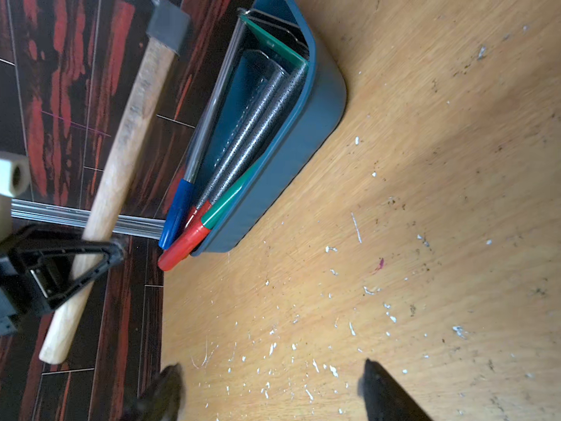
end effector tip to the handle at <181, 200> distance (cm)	35.7
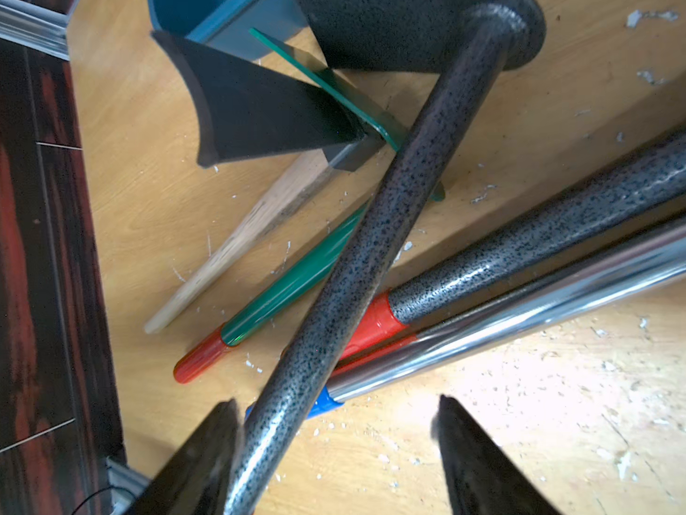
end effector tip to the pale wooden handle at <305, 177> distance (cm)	15.6
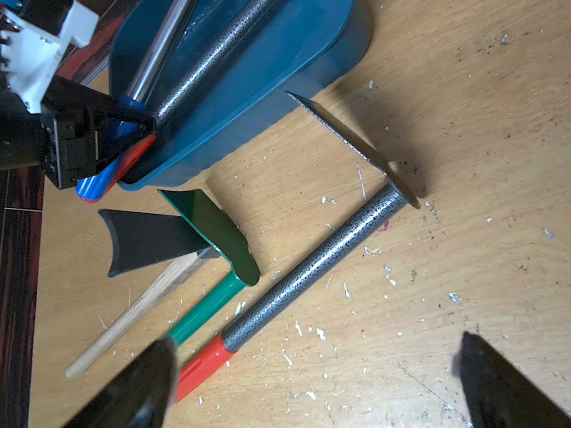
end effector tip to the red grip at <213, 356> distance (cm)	27.1
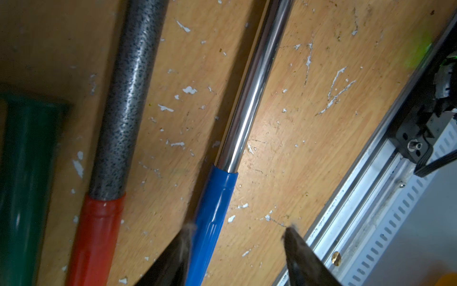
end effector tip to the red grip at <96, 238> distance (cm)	9.9
